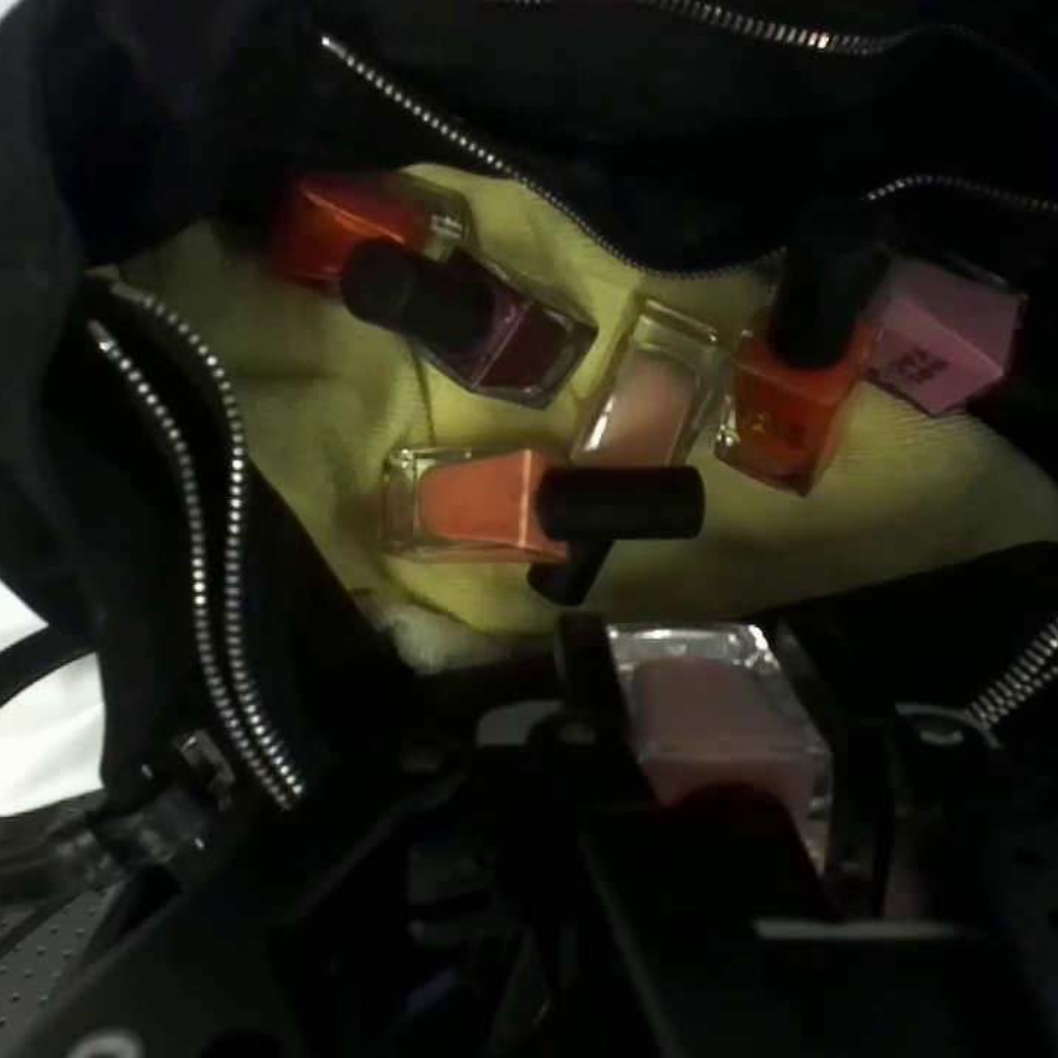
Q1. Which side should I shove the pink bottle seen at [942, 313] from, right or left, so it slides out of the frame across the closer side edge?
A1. left

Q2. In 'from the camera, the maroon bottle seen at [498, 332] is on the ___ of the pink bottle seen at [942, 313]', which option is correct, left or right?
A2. left

